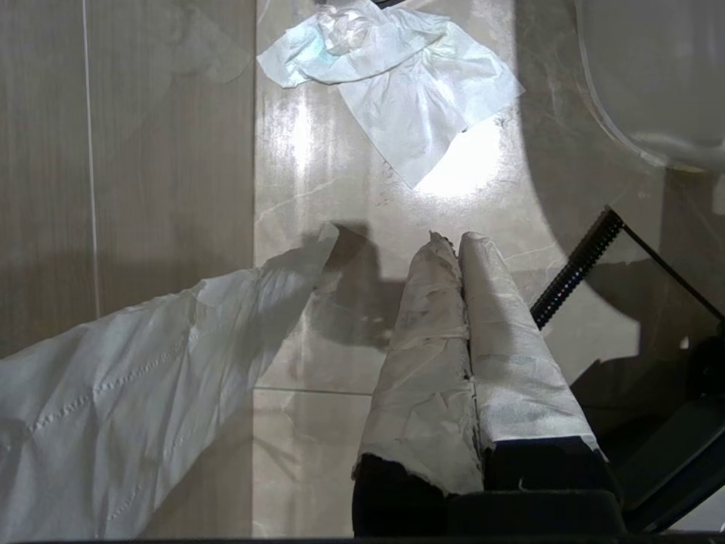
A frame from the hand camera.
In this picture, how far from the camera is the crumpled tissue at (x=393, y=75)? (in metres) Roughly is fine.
0.53 m
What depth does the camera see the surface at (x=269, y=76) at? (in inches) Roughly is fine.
22 in
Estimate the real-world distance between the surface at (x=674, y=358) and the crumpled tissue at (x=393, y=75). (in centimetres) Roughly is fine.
45 cm
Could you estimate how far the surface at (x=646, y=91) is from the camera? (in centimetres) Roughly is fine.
43 cm
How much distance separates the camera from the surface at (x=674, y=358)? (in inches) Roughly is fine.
21 in
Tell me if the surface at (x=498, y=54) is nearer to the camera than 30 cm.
No
